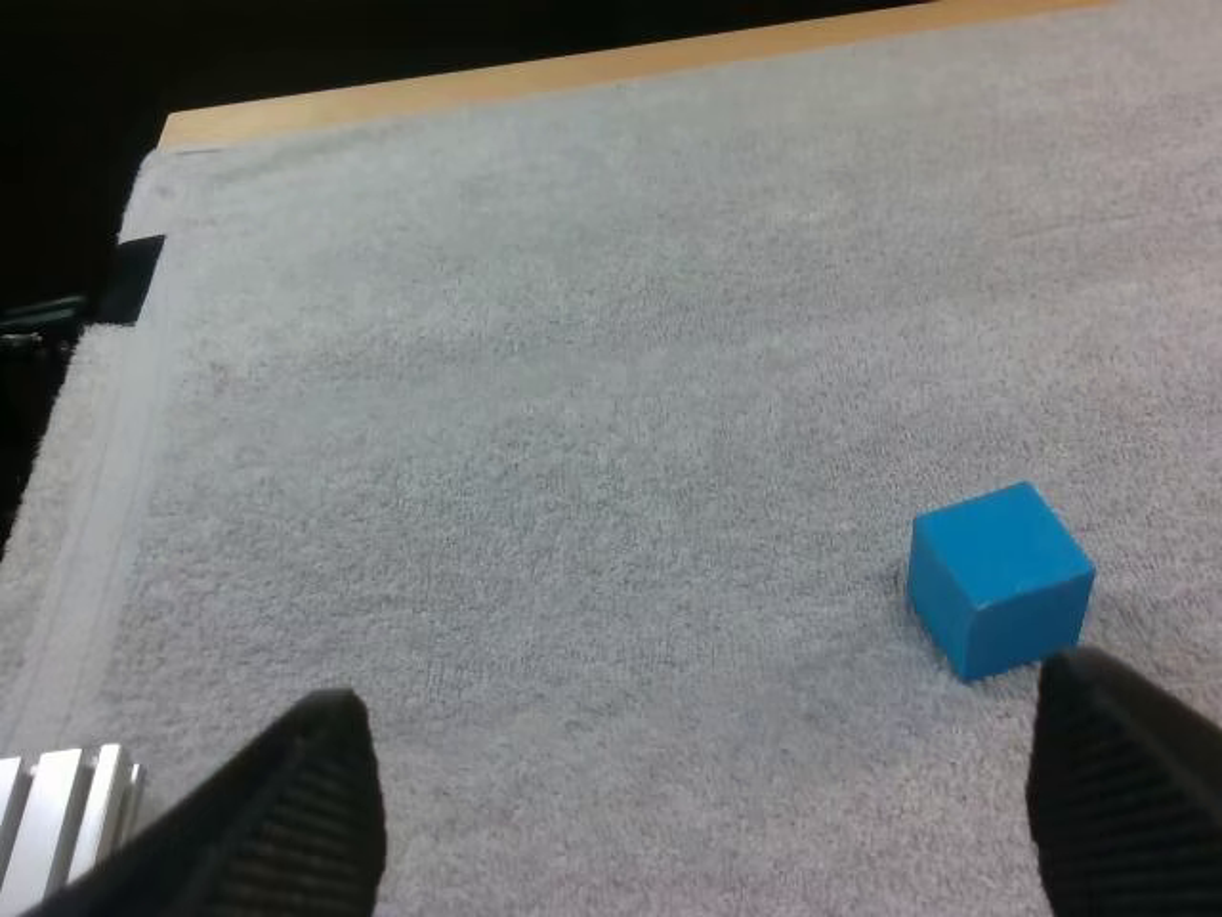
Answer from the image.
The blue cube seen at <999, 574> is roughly 4.9 centimeters across.
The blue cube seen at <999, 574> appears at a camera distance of 31.3 centimeters.
